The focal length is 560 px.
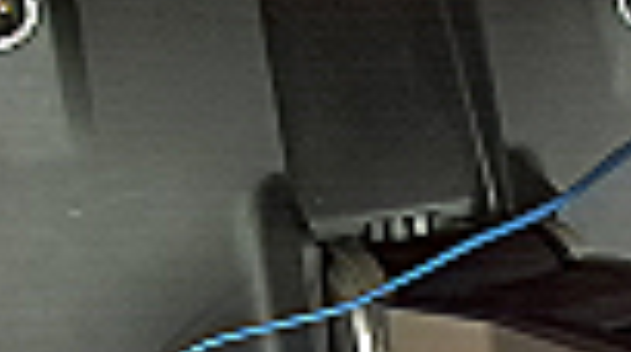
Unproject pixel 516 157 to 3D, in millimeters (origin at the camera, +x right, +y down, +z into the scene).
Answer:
(169, -16, 463)

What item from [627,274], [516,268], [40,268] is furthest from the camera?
[40,268]

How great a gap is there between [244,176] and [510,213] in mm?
219

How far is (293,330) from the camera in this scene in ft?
1.160

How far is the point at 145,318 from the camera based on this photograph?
36.7 cm

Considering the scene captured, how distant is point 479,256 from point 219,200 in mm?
178

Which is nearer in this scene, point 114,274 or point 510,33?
point 114,274

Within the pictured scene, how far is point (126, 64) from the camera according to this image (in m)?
0.397

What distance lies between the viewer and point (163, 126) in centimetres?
39.5

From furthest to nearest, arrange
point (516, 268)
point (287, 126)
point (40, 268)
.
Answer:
1. point (287, 126)
2. point (40, 268)
3. point (516, 268)

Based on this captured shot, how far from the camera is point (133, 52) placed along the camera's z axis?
40.0cm

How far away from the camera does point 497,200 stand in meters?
0.463

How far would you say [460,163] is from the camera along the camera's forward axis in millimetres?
475

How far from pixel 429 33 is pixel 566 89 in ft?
0.428

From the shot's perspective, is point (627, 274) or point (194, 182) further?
point (194, 182)

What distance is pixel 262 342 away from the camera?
0.368 metres

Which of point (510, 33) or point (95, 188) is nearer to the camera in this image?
point (95, 188)

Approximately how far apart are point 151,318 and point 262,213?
0.099m

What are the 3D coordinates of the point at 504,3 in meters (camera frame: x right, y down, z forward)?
(0.163, -0.149, 0.486)

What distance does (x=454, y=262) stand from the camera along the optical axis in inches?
13.13

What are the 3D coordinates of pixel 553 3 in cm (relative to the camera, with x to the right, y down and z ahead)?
(21.3, -15.5, 50.0)

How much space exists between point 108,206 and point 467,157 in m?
0.286

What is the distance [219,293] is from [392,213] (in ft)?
0.501
